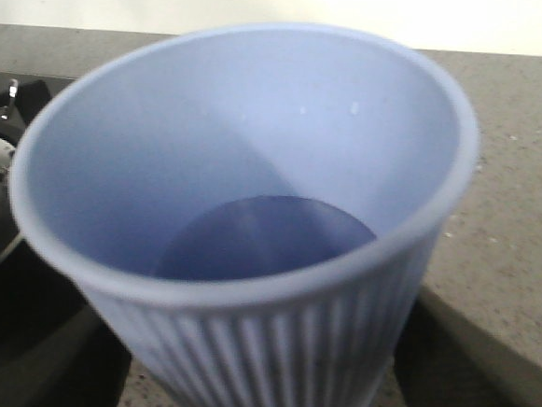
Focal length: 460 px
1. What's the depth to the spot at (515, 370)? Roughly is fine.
Maybe 8 cm.
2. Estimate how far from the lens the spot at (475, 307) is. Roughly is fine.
About 21 cm from the camera.
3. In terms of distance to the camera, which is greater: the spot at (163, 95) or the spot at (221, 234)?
My answer is the spot at (221, 234).
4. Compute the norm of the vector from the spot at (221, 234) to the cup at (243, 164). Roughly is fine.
My estimate is 2 cm.
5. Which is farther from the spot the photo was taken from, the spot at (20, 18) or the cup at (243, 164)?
The spot at (20, 18) sits farther back.
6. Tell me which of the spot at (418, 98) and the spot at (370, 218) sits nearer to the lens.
The spot at (418, 98) is nearer the lens.
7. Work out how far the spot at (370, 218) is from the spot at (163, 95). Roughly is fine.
Somewhere around 6 cm.
